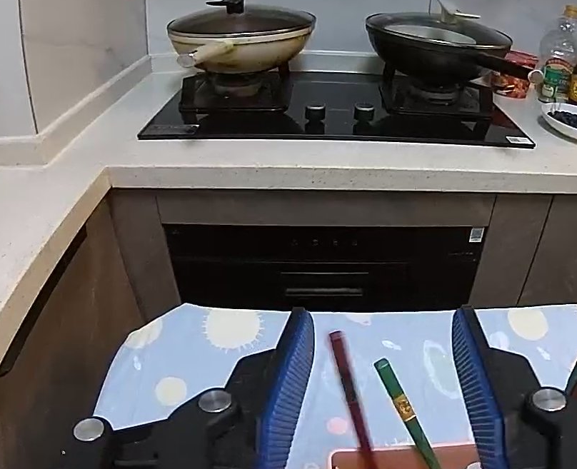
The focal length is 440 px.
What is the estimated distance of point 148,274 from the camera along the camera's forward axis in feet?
2.756

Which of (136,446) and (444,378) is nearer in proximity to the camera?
(136,446)

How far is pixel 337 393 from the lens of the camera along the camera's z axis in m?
0.406

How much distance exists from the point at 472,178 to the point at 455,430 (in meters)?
0.438

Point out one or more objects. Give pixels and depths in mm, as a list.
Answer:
- stove (337,111): 857 mm
- blue patterned cloth (209,360): 443 mm

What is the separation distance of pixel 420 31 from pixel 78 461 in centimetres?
87.8

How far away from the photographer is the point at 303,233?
0.764m

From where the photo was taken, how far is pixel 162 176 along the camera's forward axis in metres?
0.696

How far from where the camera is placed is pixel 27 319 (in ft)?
1.561

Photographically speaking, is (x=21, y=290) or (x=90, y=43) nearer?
(x=21, y=290)

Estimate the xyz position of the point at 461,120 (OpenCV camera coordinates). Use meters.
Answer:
(0.347, -0.231, 0.822)

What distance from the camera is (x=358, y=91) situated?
96.5 centimetres

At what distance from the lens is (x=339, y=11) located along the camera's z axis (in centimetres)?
104.8

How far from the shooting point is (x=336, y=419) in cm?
38.3

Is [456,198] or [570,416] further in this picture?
[456,198]

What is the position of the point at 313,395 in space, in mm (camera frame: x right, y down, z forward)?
(19, 156, 405)

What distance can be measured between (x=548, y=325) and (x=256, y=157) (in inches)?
19.54

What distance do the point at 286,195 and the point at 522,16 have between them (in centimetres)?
89.0
